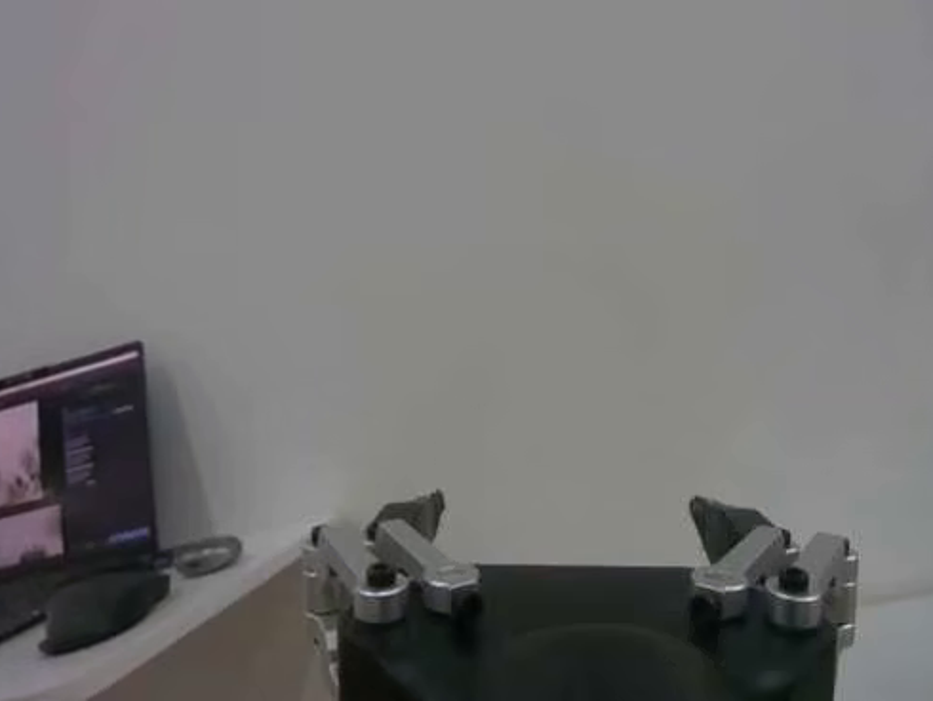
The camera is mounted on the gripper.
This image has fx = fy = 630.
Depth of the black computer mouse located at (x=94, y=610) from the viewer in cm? 45
